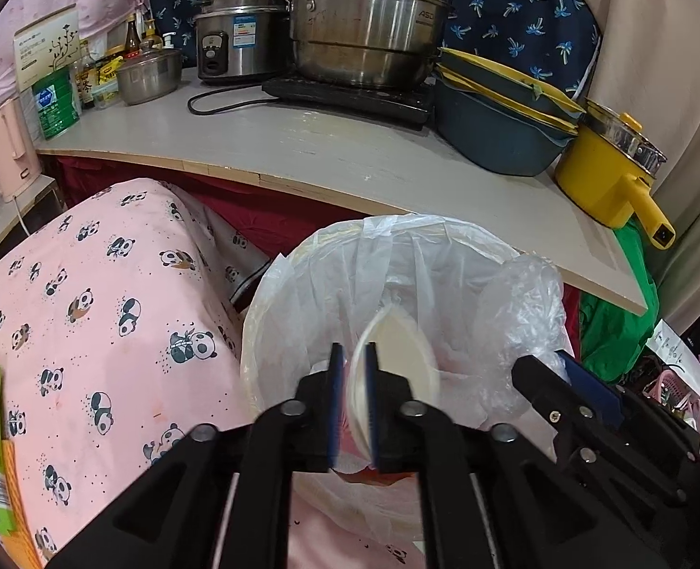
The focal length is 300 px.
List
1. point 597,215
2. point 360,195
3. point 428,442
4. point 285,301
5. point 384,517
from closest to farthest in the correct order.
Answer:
point 428,442
point 384,517
point 285,301
point 360,195
point 597,215

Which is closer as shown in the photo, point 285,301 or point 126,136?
point 285,301

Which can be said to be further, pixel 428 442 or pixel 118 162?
pixel 118 162

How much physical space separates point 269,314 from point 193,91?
2.048 feet

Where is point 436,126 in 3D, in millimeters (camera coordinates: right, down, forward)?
(139, -253, 413)

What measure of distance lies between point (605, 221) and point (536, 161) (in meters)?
0.154

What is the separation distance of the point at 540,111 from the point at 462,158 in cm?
13.6

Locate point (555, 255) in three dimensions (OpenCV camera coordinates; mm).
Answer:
(215, -28, 254)

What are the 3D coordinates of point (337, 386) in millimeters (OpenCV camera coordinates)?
(-4, 33, 92)

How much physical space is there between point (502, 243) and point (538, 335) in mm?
139

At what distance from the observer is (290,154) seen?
309 millimetres

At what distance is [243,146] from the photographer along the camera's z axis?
0.315 m

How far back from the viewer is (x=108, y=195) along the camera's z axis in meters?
0.283

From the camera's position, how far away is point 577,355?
454 mm

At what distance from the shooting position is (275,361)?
19.9 centimetres

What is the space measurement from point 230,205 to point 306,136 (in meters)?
0.179

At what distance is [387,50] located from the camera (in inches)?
13.26

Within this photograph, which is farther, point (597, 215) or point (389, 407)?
point (597, 215)

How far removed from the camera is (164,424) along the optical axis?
0.145 meters

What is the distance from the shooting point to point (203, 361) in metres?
0.176

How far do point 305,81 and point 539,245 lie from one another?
422 mm

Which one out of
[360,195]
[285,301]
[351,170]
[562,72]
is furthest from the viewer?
[562,72]

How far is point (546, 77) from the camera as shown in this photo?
415mm
